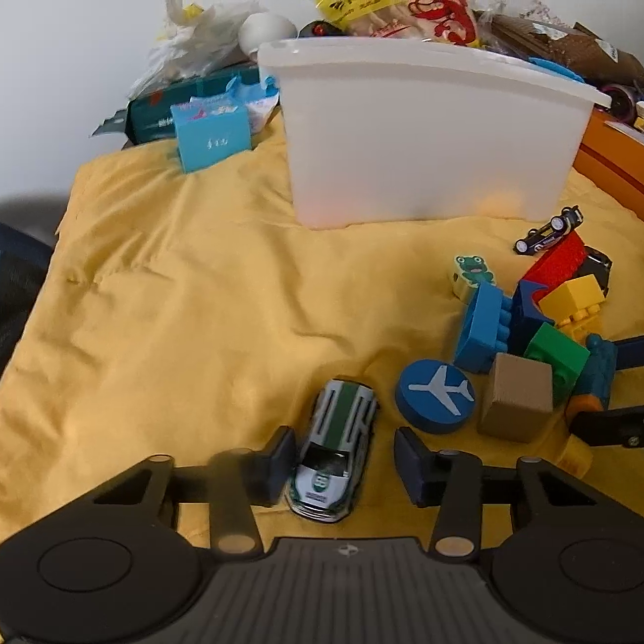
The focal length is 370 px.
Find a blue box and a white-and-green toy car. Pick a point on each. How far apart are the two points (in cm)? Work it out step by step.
Blue box: pixel (211, 134), depth ≈ 32.6 cm
White-and-green toy car: pixel (335, 456), depth ≈ 13.6 cm
Gap in the image plane ≈ 30.4 cm
Depth gap = 32.6 − 13.6 = 19.0 cm
Distance = √(gap in the image plane² + depth gap²) = √(30.4² + 19.0²) = 35.8 cm
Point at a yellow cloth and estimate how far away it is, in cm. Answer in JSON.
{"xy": [172, 297], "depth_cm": 21.3}
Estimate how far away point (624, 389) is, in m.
0.178
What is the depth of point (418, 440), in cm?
12.5
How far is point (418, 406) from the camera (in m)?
0.163
